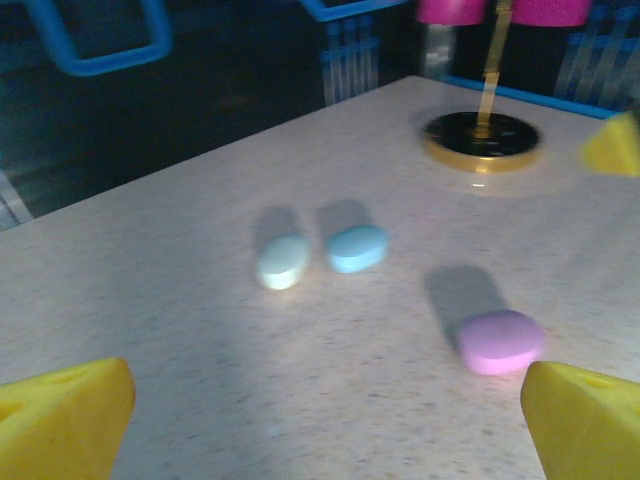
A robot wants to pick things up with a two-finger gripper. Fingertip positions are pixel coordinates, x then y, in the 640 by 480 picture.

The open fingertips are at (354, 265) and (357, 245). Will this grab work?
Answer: No

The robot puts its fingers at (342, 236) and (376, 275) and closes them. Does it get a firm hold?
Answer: Yes

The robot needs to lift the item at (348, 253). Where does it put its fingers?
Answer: [[319, 270], [392, 241]]

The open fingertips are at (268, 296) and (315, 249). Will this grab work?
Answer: Yes

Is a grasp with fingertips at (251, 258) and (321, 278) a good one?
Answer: Yes

